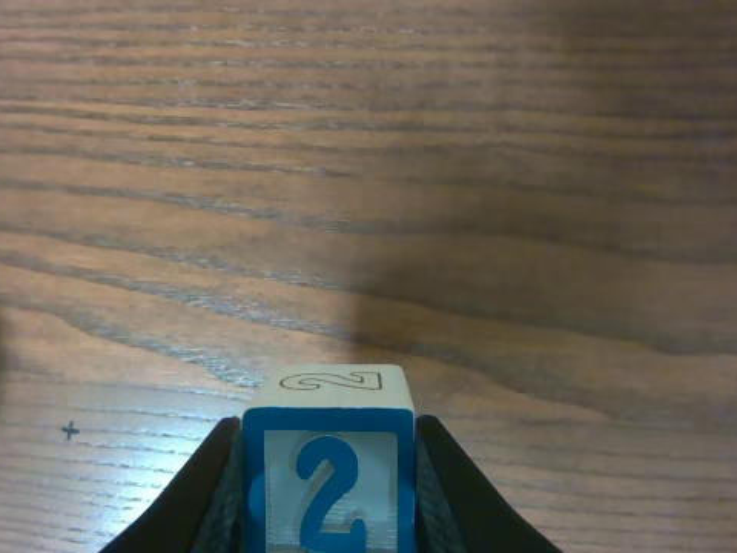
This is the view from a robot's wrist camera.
The image puts the point at (634, 438) at a depth of 14.8 cm.
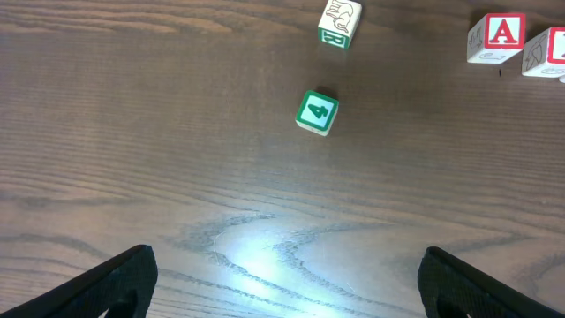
The image puts the point at (50, 147) at a depth of 32.0 cm.
